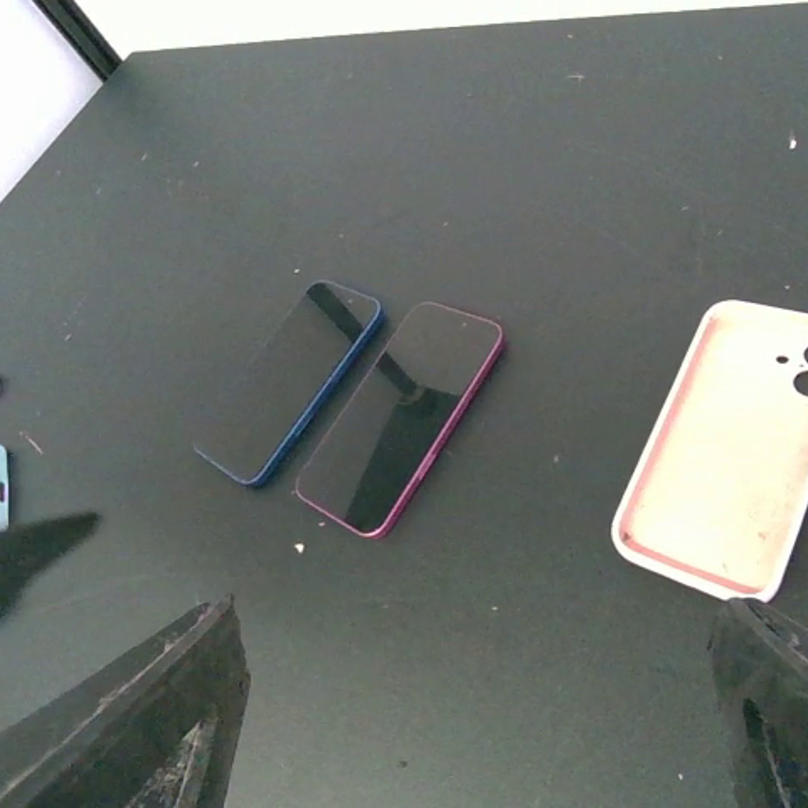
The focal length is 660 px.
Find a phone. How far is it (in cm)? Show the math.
Pixel: (377, 450)
Endpoints: (334, 518), (464, 314)
Apparent span = √((464 − 334)² + (518 − 314)²) = 242 px
Actual span ≈ 14.5 cm
Distance = focal length × actual span / apparent span = 660 × 14.5 / 242 = 39.5 cm
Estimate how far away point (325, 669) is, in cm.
33.4
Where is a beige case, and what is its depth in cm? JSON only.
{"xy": [722, 483], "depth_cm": 31.0}
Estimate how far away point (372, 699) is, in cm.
31.9
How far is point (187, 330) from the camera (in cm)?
50.6
